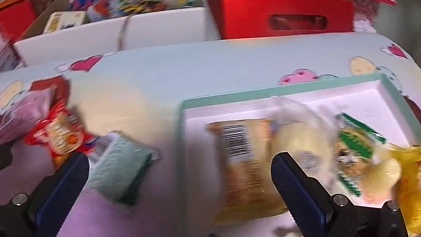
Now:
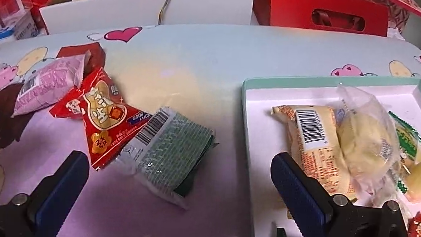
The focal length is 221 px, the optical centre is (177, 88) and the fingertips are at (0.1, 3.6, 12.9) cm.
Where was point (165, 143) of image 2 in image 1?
[109, 162]
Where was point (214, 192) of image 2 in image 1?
[156, 202]
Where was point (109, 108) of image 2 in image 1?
[67, 135]
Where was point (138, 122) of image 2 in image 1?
[92, 146]
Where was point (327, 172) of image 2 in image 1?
[249, 184]
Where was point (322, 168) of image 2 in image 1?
[244, 180]
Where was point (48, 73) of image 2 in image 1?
[20, 108]
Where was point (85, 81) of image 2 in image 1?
[51, 112]
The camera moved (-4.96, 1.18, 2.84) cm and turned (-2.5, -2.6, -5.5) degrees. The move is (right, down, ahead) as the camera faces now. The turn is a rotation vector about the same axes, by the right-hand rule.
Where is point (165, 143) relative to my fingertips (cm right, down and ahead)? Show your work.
In image 1: (109, 162)
Lens distortion: too large to triangulate
Estimated depth ≈ 16.1 cm
Right of the camera = (x − centre x) × depth / focal length = (165 − 177) × 16.1 / 221 = -0.9 cm
Down from the camera = (y − centre y) × depth / focal length = (143 − 88) × 16.1 / 221 = 4.0 cm
Offset = (right, down, depth) − fingertips = (-0.9, 4.0, 16.1) − (0.1, 3.6, 12.9) = (-1.0, 0.4, 3.2) cm
Between the fingers? no
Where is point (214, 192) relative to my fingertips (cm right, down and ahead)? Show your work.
In image 1: (156, 202)
Lens distortion: too large to triangulate
Estimated depth ≈ 15.6 cm
Right of the camera ≈ 2.8 cm
Down from the camera ≈ 8.1 cm
Offset = (right, down, depth) − fingertips = (2.8, 8.1, 15.6) − (0.1, 3.6, 12.9) = (2.7, 4.5, 2.7) cm
Between the fingers? no
